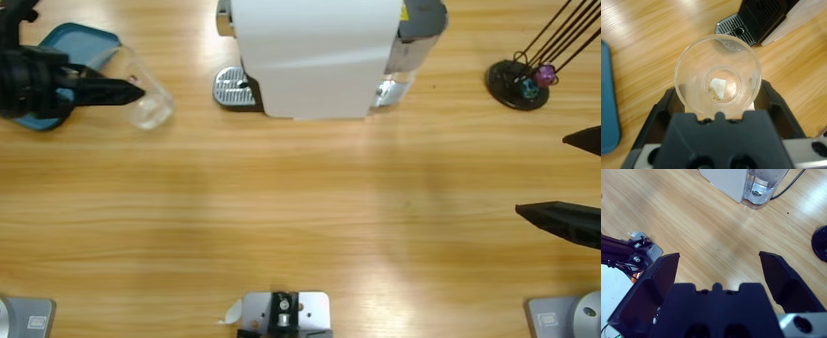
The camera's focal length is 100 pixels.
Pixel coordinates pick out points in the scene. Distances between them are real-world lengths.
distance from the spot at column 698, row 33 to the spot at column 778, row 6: 166 millimeters
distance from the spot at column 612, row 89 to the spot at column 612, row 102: 27 millimeters
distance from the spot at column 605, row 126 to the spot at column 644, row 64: 149 millimeters
